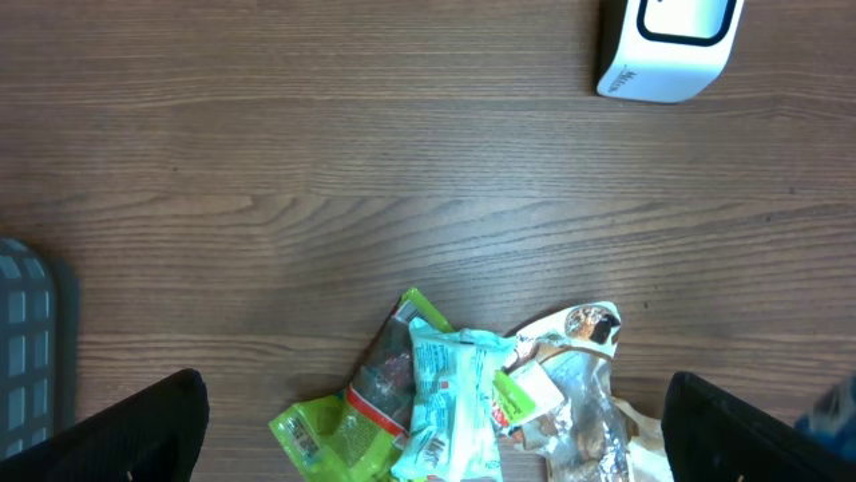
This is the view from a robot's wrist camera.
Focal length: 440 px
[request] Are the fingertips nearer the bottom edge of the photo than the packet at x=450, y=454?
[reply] No.
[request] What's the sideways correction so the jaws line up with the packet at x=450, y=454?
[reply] 0.6 in to the right, more or less.
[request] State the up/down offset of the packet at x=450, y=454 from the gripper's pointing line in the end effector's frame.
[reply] Just 8.2 in down.
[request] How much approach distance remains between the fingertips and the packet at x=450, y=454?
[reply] Close to 5.8 in.
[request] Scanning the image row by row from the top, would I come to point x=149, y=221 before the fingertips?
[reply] Yes.
